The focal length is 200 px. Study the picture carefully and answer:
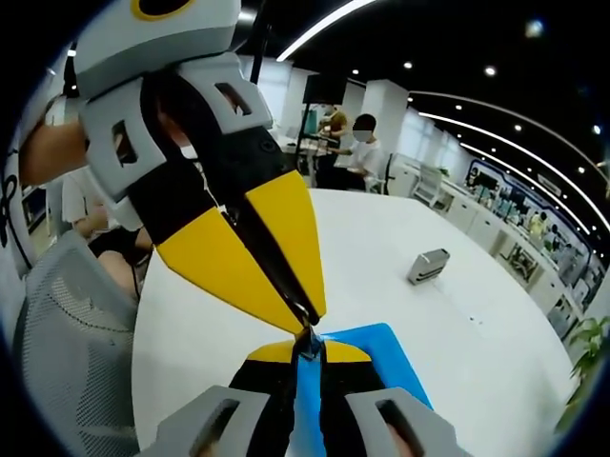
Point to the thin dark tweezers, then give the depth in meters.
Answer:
(272, 262), 0.063 meters

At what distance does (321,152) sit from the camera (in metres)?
2.092

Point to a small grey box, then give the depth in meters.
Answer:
(428, 266), 0.349 meters

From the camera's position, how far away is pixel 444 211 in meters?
2.249

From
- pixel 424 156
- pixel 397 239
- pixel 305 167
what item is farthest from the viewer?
pixel 424 156

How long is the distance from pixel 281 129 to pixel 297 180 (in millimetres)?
4560

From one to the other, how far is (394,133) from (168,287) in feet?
13.771

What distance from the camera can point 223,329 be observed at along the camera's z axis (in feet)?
0.752

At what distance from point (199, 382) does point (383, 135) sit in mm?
4078

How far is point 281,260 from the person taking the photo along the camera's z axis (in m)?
0.061

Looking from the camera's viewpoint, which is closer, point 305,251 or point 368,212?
point 305,251

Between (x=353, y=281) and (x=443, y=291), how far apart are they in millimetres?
229

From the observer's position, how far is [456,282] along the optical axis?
0.412 meters

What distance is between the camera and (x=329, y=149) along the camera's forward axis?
7.109 ft

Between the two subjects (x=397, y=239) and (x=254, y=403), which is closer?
(x=254, y=403)

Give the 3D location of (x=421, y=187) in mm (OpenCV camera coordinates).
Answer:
(1621, -779, 2465)

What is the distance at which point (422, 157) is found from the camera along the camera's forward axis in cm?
433.6

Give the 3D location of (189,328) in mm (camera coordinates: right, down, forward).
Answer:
(-157, 115, 214)

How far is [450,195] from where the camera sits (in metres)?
2.174
